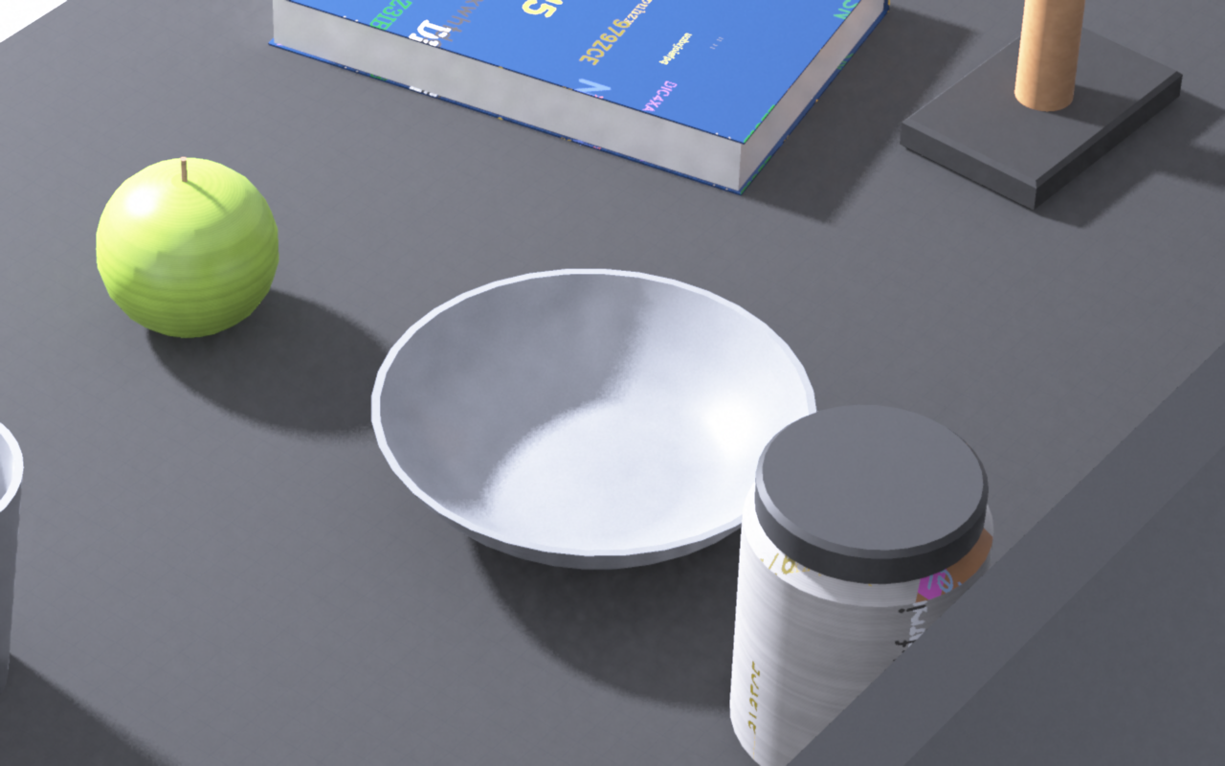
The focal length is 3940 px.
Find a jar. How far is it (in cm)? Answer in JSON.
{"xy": [847, 563], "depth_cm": 126.6}
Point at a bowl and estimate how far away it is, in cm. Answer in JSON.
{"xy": [587, 415], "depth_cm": 148.2}
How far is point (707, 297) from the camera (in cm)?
148.6
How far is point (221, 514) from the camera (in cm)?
143.9
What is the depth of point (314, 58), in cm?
166.2
